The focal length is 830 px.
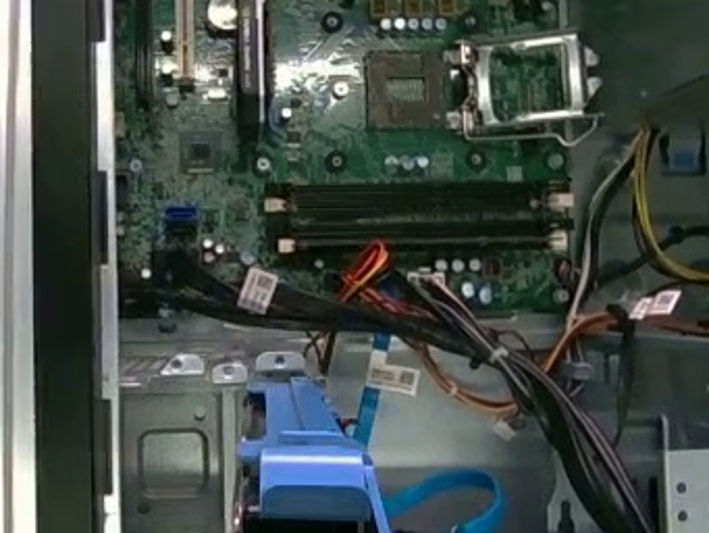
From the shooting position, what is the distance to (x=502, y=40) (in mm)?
445

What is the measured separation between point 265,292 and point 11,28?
0.723ft

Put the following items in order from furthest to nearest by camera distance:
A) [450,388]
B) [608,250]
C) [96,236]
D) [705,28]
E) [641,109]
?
[608,250] > [450,388] > [641,109] > [705,28] > [96,236]

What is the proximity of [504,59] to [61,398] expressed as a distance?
305 millimetres

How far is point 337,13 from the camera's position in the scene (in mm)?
441

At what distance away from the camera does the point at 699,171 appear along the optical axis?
48.1cm

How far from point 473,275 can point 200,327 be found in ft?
0.477

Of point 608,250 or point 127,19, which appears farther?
point 608,250

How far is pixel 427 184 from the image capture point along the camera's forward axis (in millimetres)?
440

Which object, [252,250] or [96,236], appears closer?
[96,236]

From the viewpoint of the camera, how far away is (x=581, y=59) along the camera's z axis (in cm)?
43.7

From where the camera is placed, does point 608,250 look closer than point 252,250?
No

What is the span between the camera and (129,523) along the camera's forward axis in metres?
0.425

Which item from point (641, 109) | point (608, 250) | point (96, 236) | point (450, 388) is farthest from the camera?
point (608, 250)

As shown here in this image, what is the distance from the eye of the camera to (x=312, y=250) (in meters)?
0.420

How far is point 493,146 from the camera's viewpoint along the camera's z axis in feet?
1.486

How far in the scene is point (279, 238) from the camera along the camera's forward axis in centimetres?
41.6

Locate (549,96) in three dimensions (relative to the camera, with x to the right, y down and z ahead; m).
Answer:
(0.103, -0.091, 0.458)

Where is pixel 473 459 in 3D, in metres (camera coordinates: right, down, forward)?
(0.063, 0.105, 0.461)

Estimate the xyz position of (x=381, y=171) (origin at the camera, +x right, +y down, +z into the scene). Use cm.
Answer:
(1.3, -5.0, 44.2)

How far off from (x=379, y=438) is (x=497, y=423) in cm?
6.5

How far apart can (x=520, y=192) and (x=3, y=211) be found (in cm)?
27.7

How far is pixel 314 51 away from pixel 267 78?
64 mm
